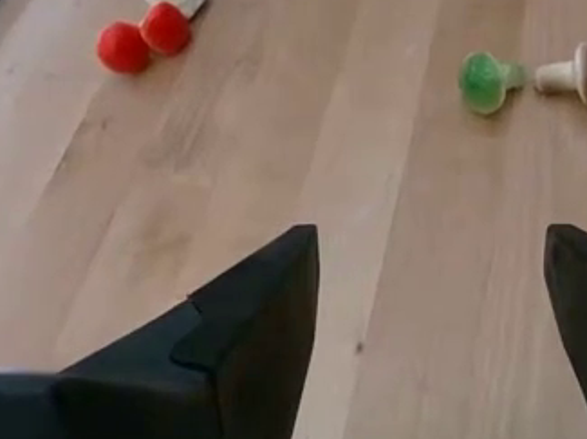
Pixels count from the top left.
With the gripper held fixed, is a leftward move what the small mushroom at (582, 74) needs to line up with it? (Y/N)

Y

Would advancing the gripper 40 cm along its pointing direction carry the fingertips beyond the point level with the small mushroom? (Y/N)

Y

